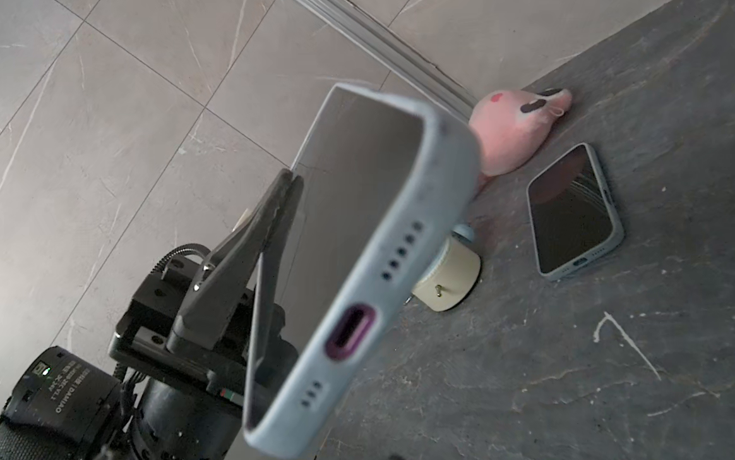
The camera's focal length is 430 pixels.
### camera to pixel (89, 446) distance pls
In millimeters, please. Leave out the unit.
192

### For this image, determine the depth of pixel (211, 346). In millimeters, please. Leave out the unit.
170

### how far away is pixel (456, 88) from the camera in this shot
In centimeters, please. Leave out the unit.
87.5

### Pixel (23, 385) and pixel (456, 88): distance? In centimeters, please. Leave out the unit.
83.3

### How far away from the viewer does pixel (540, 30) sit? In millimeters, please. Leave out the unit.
707

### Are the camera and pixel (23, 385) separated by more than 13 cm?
Yes.

